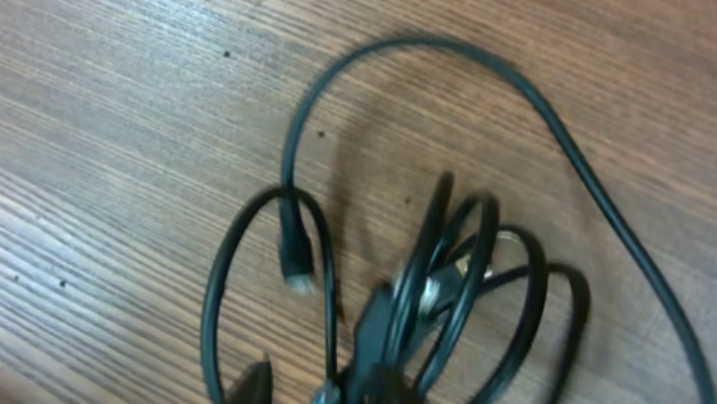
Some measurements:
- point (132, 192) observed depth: 9.6 inches
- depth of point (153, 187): 9.5 inches
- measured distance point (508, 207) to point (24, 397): 11.8 inches
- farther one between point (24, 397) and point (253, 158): Point (24, 397)
